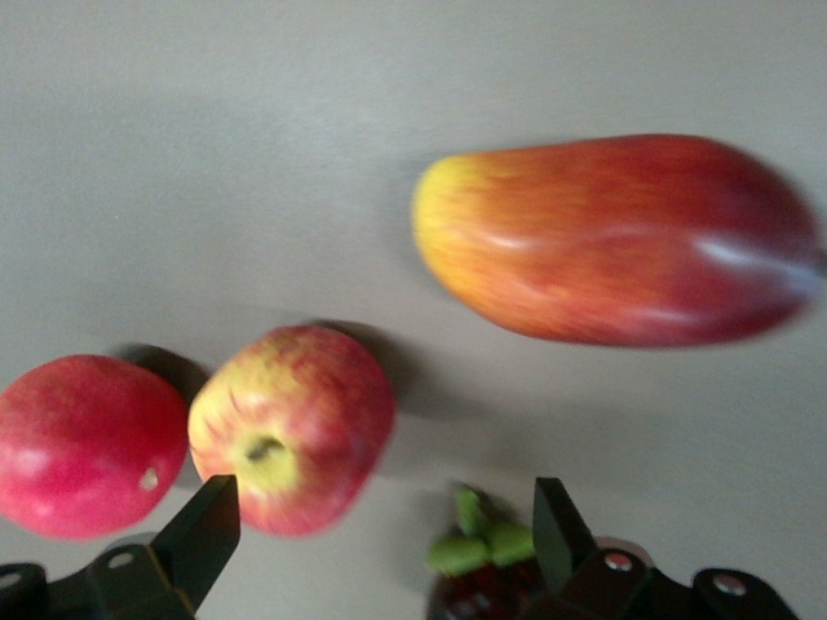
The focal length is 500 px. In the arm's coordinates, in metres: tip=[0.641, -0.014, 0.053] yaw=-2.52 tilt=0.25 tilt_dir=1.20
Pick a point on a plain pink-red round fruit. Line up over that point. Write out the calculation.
Plain pink-red round fruit: at (88, 444)
Going straight down, the gripper lands at: (421, 427)
Gap right in the picture ≈ -0.116 m
Gap up in the picture ≈ 0.011 m (measured in the arm's xy plane; from this camera angle, the point appears below the landing spot)
Picture right, in the arm's axes = (cos(yaw), sin(yaw)) = (cos(-2.52), sin(-2.52)) = (-0.813, -0.582)
Picture up, in the arm's axes = (-sin(yaw), cos(yaw)) = (0.582, -0.813)
Move = gap right × picture right + gap up × picture up = -0.116 × (-0.813, -0.582) + 0.011 × (0.582, -0.813) = (0.101, 0.059) m
New position = tip + move = (0.641, -0.014) + (0.101, 0.059) = (0.742, 0.045) m
Distance to move = √(0.101² + 0.059²) = 0.117 m
Lined up to begin with (within 0.02 m)? 0.117 ≥ 0.02, so no
